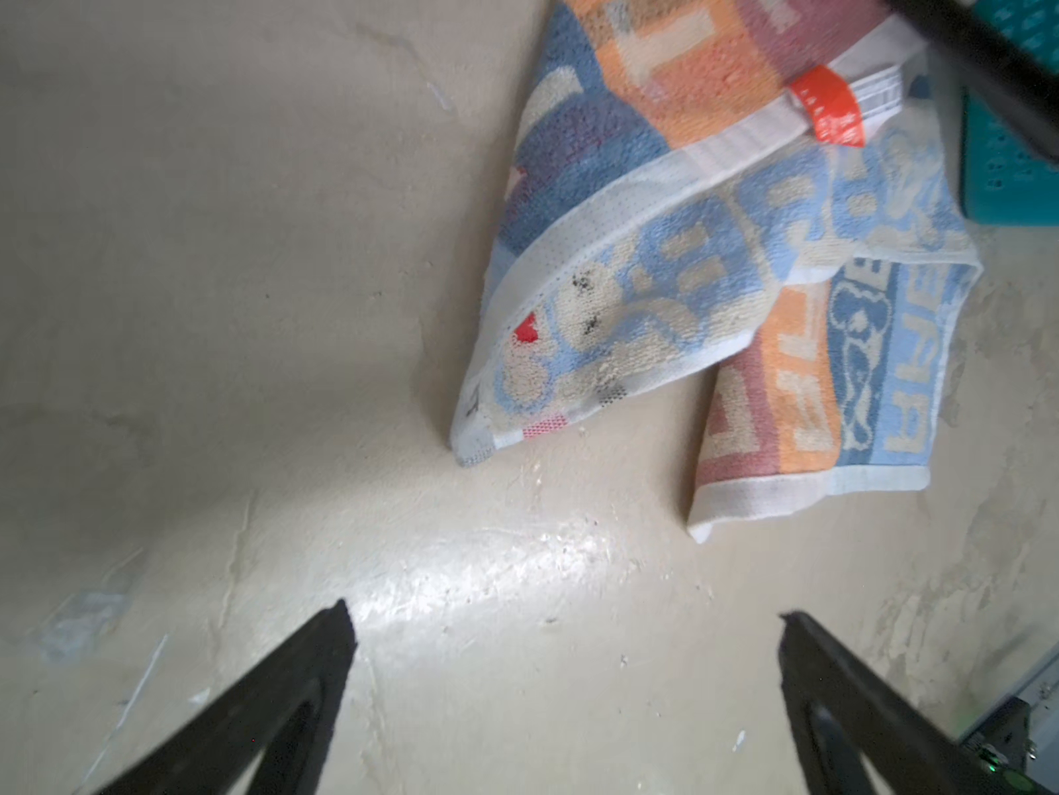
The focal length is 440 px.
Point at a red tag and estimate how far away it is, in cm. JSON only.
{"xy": [820, 87], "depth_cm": 15.5}
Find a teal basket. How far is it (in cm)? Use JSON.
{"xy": [1018, 191], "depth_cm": 25.2}
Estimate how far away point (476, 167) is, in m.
0.145
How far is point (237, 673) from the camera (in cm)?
12.5
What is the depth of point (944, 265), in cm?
27.4
